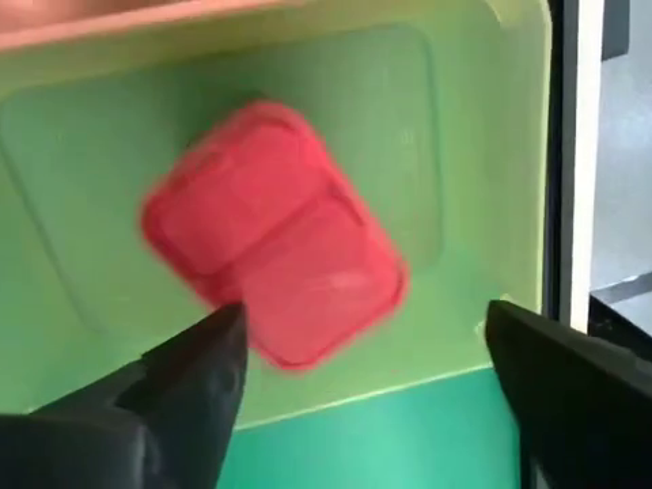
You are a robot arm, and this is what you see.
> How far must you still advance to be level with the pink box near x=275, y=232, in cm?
0.7 centimeters
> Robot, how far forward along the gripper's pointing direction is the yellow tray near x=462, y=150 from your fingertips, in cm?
8.0 centimeters
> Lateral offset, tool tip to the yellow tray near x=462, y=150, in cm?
right: 4.1 centimeters
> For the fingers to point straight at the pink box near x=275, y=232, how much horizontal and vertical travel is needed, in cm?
left: 2.4 centimeters, then up: 2.1 centimeters
